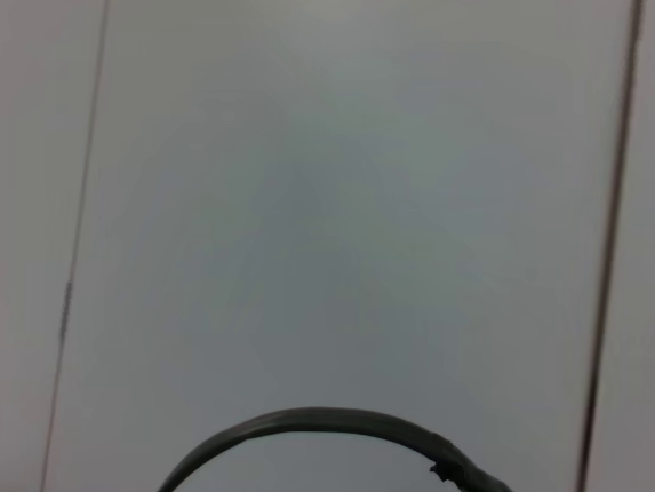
Q1. How far back from the lens is the spot at (111, 457)?
A) 30.4 centimetres B) 17.8 centimetres C) 88.6 centimetres D) 51.9 centimetres
A1. D)

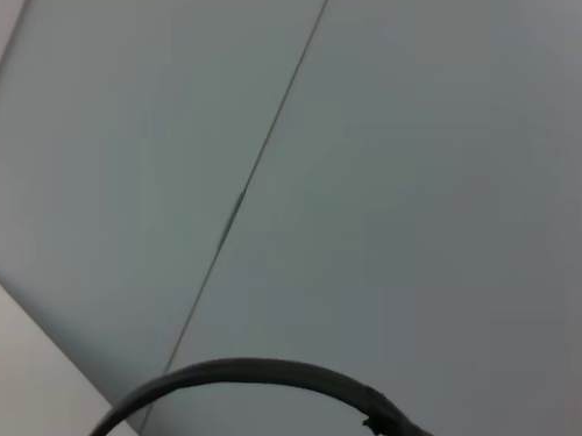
Q2. How far back from the lens is the spot at (38, 31)?
A) 40.7 centimetres B) 74.1 centimetres C) 22.3 centimetres D) 12.3 centimetres
A2. B)

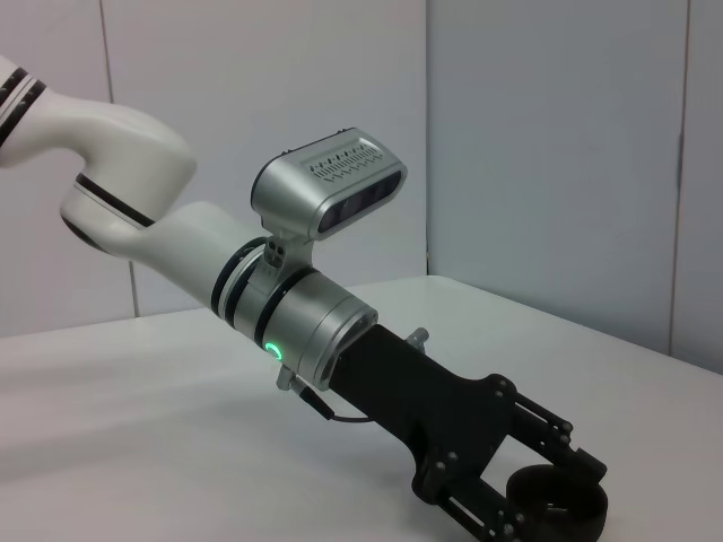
Q3. How far back from the lens is the spot at (577, 226)?
A) 74.0 centimetres B) 45.3 centimetres
A3. A)

